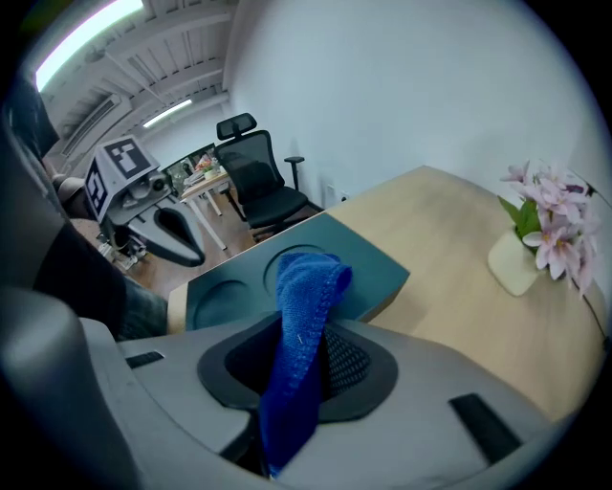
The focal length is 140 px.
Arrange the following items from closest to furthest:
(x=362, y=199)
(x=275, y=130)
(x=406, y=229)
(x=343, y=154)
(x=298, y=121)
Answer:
(x=406, y=229)
(x=362, y=199)
(x=343, y=154)
(x=298, y=121)
(x=275, y=130)

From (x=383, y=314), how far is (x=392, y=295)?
0.056 metres

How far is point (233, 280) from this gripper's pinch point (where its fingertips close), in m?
0.095

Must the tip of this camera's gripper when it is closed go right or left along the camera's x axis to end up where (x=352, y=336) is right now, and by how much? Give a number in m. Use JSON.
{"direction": "right", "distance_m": 0.034}

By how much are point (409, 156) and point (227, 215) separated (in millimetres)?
2381

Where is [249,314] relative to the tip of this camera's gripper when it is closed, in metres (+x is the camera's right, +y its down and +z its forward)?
(-0.047, 0.016, 0.021)

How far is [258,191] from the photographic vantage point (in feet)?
4.005

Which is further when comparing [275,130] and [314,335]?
[275,130]

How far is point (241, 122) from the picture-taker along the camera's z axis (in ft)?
2.953

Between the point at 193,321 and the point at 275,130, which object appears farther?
the point at 275,130

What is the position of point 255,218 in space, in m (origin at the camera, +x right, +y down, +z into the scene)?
(-0.354, -0.186, 1.011)

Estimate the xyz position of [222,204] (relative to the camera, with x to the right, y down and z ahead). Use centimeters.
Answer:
(-160.7, -78.1, 254.2)

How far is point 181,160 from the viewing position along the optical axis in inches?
109.09

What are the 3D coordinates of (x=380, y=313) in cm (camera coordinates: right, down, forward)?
(9.7, 8.8, 15.9)

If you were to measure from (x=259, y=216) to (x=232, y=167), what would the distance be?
20.48 inches

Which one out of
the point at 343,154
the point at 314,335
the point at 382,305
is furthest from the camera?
the point at 343,154

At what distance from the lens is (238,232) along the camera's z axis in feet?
5.664

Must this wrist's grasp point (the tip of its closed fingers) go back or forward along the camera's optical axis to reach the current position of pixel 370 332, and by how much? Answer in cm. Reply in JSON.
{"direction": "back", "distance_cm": 3.5}

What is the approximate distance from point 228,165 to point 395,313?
4.474 ft

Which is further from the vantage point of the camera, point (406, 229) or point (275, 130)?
point (275, 130)

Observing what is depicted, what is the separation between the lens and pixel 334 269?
3.86 inches

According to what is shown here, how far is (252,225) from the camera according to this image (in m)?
0.979

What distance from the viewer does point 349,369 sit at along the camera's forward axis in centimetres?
6.3

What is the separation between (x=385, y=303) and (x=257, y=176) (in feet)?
4.336

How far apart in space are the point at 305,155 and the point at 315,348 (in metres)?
1.497

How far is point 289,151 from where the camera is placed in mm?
1459

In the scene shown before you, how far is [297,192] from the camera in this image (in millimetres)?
1151
